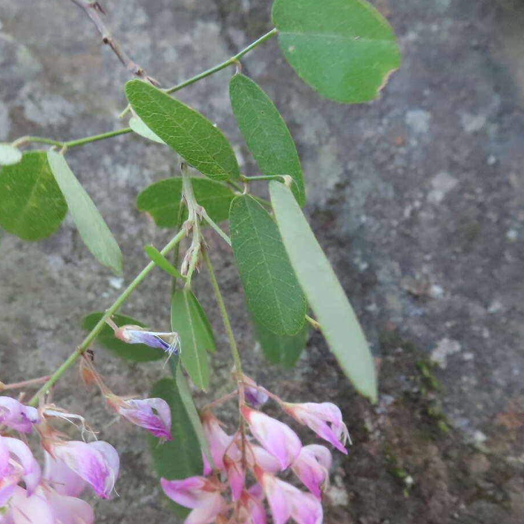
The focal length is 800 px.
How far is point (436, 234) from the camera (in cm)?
18.7
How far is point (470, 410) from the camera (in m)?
0.174
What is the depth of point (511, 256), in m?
0.181
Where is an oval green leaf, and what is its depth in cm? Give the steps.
Pixel: (324, 294)
Opposite edges: (272, 181), (376, 400)
Span in the image = sqrt((376 - 272)**2 + (400 - 181)**2) = 242 px
Physical span ~ 3.0 cm
Depth = focal length * physical span / span in the image = 800 * 3.0 / 242 = 9.9 cm
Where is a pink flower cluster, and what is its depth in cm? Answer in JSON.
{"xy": [17, 497], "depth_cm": 11.5}
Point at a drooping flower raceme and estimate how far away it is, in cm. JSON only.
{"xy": [265, 486], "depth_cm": 13.3}
